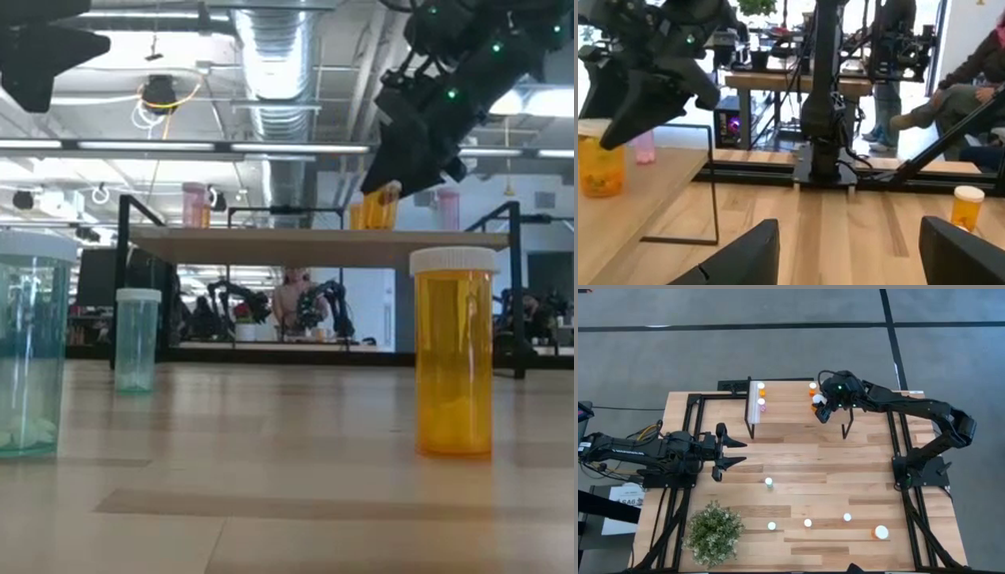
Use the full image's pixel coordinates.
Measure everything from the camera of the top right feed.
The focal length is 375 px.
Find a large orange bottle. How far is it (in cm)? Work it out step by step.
Location: (599, 163)
Opposite edges: (595, 119), (605, 196)
Size in the image = √((605 − 595)² + (196 − 119)²) = 78 px
Actual size ≈ 7.5 cm
Depth = focal length × actual size ÷ size in the image = 375 × 7.5 ÷ 78 = 36.1 cm
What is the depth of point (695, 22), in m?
0.384
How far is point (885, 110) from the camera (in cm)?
311.5
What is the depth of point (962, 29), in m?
4.383
